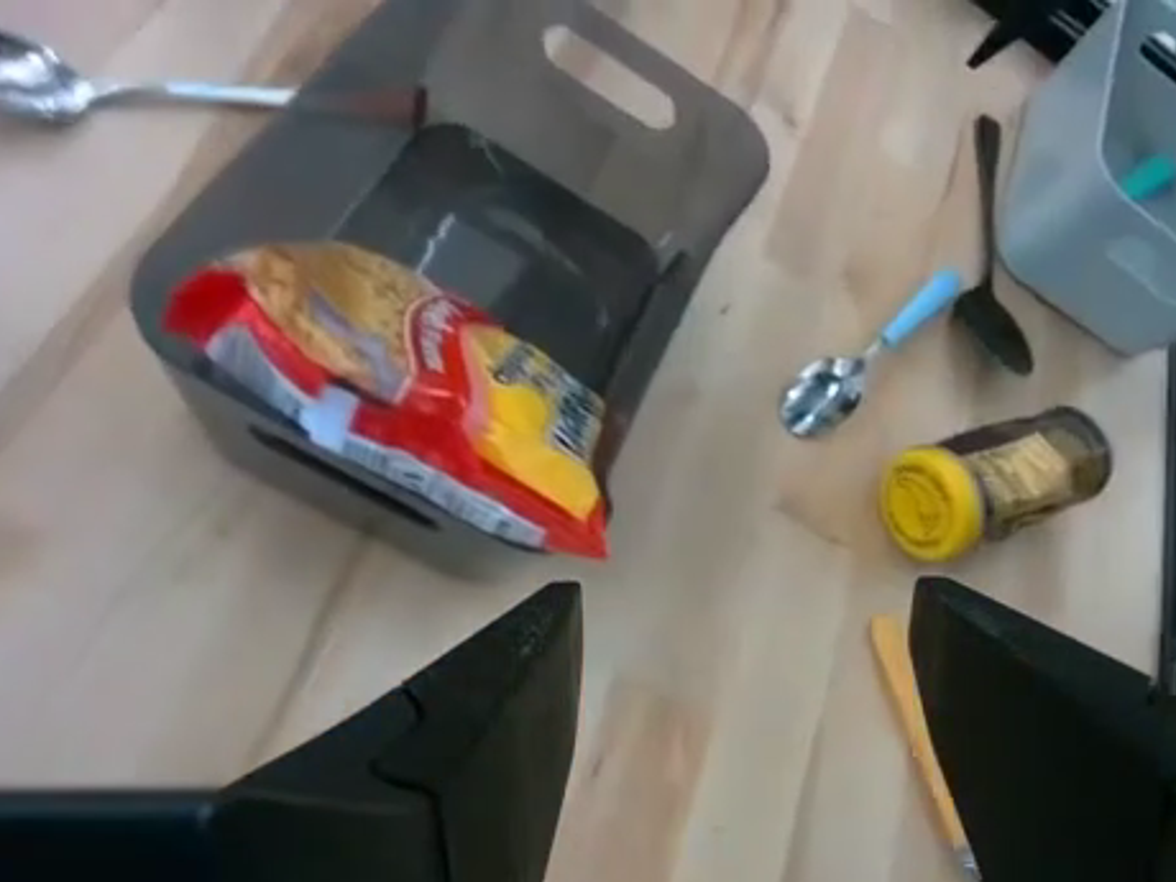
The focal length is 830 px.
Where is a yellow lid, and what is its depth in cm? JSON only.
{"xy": [931, 502], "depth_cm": 35.1}
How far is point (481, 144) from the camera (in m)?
0.357
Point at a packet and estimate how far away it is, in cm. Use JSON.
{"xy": [420, 394], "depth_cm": 19.7}
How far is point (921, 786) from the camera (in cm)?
34.4
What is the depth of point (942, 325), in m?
0.442
